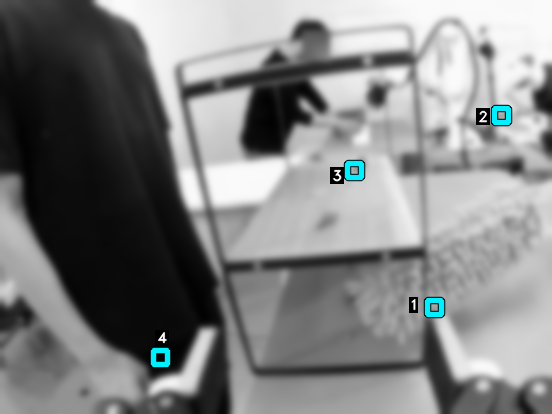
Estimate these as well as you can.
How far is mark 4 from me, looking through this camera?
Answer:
Approximately 0.55 m.
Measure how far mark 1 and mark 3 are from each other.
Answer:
Approximately 0.29 m.
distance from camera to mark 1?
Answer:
Approximately 0.39 m.
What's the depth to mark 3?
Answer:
Approximately 0.61 m.
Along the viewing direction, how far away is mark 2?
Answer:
Approximately 2.49 m.
